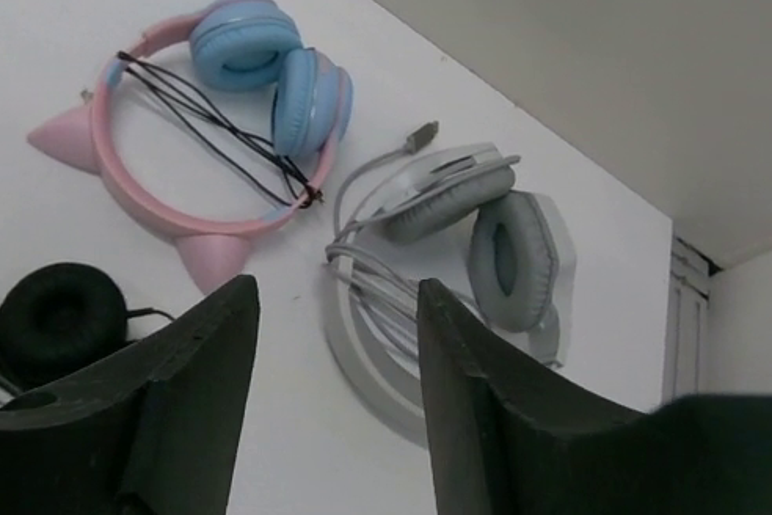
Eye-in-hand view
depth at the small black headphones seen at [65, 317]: 335 mm.
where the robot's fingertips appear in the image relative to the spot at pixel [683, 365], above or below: Above.
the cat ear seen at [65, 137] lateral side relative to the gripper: Left.
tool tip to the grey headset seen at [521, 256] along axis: 193 mm.
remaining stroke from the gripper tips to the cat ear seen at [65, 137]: 223 mm.
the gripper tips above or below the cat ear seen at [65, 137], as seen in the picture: Below.
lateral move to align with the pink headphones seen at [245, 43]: 81 mm left.
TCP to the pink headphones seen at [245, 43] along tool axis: 309 mm.
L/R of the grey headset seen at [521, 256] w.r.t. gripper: Right.
